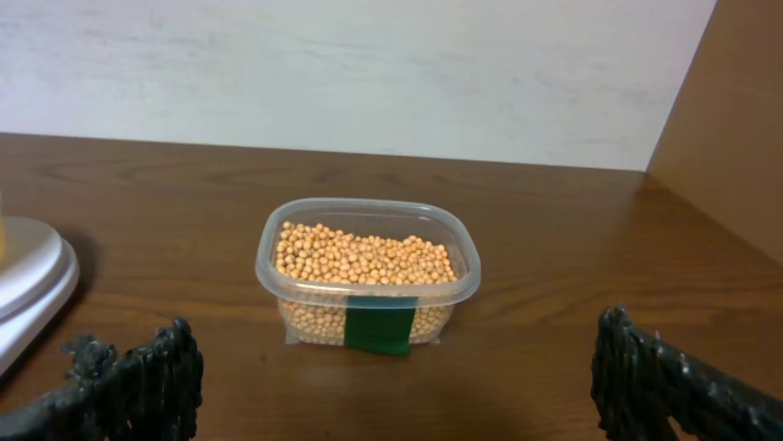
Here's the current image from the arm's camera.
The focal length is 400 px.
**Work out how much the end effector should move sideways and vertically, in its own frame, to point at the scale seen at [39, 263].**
Left by 258 mm, down by 80 mm.

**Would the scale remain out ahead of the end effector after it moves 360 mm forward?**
No.

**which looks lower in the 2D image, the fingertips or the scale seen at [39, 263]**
The fingertips.

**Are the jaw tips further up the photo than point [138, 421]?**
Yes.

